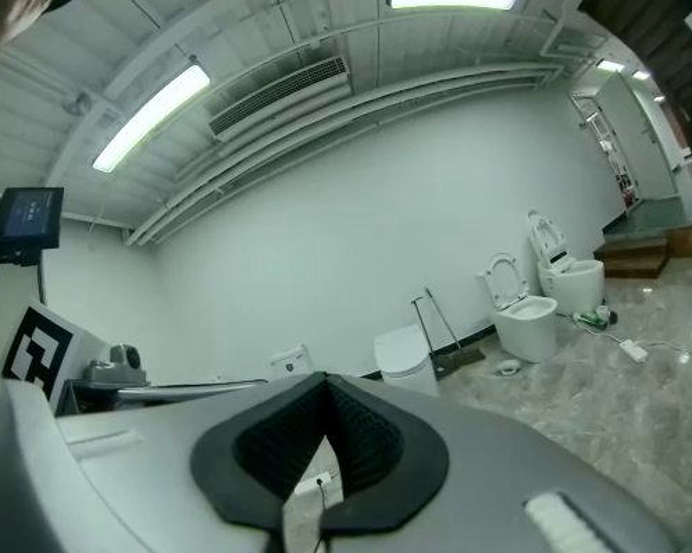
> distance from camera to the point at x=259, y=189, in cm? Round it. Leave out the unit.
211
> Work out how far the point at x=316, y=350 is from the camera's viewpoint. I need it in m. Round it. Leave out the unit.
2.10
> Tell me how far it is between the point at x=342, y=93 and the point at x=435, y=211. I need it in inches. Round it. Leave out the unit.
54
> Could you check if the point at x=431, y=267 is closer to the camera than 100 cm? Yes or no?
No.
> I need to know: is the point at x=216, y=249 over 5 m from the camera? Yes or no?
No.
